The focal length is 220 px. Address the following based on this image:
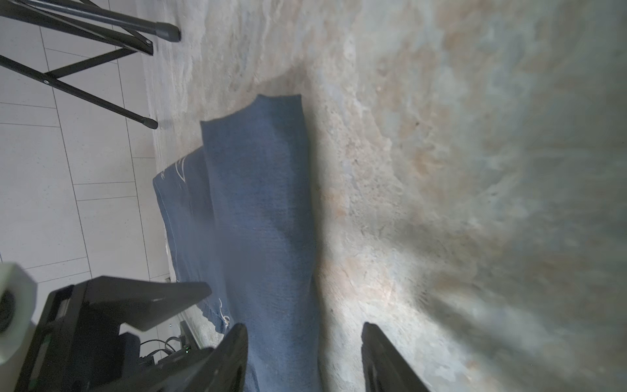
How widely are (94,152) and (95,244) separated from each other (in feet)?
0.755

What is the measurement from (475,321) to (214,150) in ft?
0.575

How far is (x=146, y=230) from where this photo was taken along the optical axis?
66.5 centimetres

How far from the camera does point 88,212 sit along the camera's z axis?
58.0 centimetres

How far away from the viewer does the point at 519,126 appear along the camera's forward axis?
2.75 inches

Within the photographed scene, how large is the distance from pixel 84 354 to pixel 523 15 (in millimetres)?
279

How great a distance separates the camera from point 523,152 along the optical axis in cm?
7.0

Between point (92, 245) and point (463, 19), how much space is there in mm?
830

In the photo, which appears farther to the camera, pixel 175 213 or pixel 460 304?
pixel 175 213

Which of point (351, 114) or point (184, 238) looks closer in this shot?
point (351, 114)

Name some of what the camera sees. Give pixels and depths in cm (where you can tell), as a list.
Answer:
- tripod [101,101]: 41.7 cm
- thick rolled band [260,204]

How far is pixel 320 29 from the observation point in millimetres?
124

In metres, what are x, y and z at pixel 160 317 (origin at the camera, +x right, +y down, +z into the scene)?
(-0.137, 0.100, 0.207)

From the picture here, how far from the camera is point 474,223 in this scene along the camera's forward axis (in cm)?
8.3

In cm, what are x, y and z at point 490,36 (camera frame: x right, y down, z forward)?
(6.0, -5.1, 7.2)

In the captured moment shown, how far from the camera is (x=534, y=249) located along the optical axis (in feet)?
0.234

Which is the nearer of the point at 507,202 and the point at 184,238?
the point at 507,202

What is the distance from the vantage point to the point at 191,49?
0.922 feet
